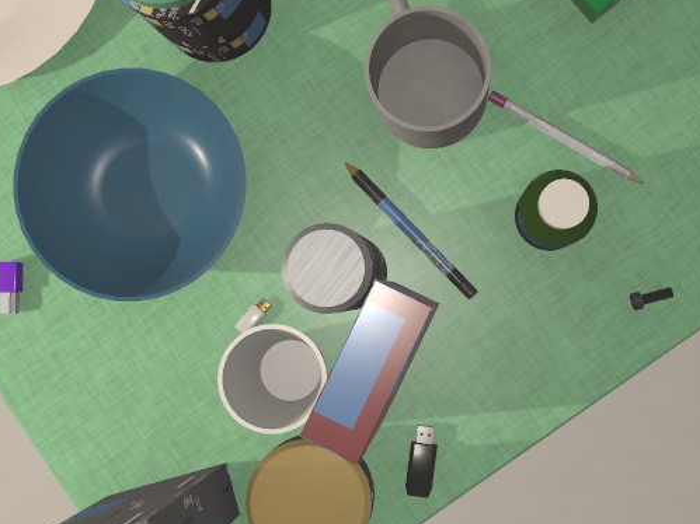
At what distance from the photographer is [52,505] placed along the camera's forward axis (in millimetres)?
1621

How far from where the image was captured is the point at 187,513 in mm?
625

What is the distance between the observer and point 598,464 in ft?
5.038

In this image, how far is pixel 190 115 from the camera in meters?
0.730

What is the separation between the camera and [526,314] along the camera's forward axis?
2.371ft

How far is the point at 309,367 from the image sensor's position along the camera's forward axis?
0.734m

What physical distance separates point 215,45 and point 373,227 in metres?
0.164

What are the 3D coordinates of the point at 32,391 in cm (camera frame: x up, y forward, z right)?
(-9.2, 75.8, -22.4)

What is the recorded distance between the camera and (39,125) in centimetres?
71.8

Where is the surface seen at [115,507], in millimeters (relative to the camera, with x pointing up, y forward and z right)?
(-153, 659, -144)

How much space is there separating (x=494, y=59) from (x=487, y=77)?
0.085m

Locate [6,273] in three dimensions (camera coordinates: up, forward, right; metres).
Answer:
(-0.008, 0.750, -0.240)

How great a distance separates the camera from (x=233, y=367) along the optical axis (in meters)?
0.684

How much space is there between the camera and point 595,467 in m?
1.536
